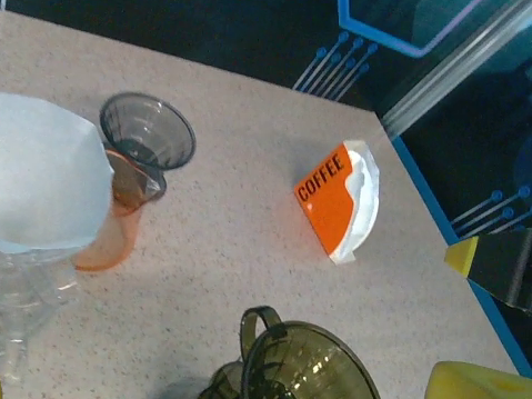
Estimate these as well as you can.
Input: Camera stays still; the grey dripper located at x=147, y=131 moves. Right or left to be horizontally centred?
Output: right
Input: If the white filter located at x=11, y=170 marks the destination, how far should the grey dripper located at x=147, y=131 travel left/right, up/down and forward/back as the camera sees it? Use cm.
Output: left by 4.2, down by 7.5, back by 25.1
